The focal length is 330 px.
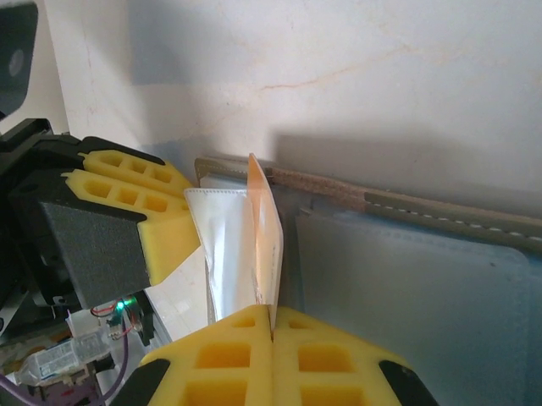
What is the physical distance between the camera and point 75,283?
0.138m

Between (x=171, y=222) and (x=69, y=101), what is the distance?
1.334 feet

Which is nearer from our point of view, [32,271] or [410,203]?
[410,203]

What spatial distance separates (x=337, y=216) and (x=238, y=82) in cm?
6.2

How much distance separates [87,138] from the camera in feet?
0.532

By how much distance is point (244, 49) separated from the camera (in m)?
0.114

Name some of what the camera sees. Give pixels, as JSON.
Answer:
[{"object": "pale flat sheet", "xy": [268, 241]}]

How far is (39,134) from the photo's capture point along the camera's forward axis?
0.537 feet

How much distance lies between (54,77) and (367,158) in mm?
588

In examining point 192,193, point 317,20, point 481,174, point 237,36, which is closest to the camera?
point 481,174

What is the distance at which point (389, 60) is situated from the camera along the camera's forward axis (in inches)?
2.90

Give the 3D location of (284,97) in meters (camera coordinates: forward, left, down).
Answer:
(0.104, -0.005, -0.033)

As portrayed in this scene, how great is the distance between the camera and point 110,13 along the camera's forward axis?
0.717 ft

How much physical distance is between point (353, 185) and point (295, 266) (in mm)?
40

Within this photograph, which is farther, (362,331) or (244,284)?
(244,284)

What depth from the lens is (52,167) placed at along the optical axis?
14.4cm

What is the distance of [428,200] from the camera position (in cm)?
7.4

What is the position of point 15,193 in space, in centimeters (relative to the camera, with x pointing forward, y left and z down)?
(11.9, 9.1, -0.4)
